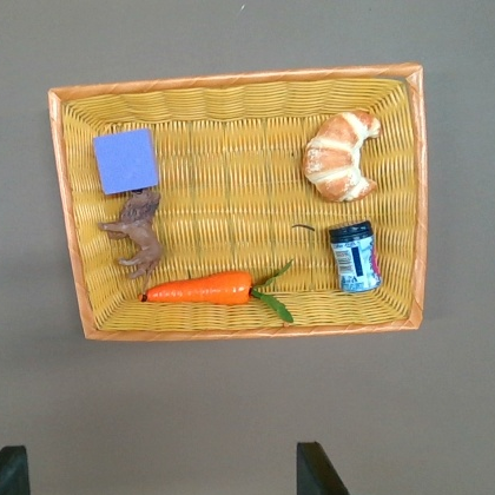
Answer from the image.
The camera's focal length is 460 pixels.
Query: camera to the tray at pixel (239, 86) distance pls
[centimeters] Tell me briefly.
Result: It's roughly 47.8 cm from the lens.
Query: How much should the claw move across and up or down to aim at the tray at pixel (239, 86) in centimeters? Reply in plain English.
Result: 6.1 cm to the right and 23.0 cm up to line up with the tray at pixel (239, 86).
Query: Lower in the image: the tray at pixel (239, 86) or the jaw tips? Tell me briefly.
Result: In the image, the jaw tips appear lower than the tray at pixel (239, 86).
